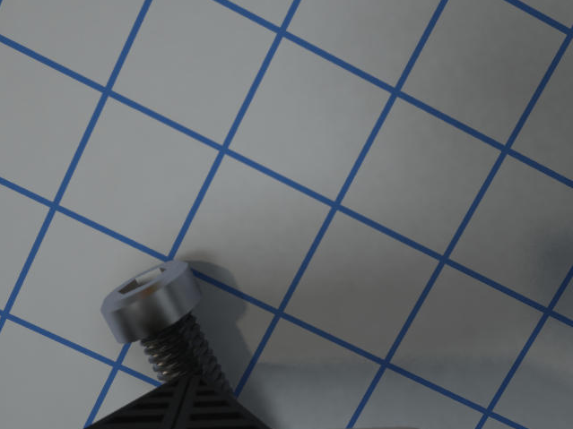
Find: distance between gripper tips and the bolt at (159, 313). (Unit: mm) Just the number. 25
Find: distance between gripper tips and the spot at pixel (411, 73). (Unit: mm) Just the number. 125
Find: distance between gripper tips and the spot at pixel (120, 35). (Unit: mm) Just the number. 115
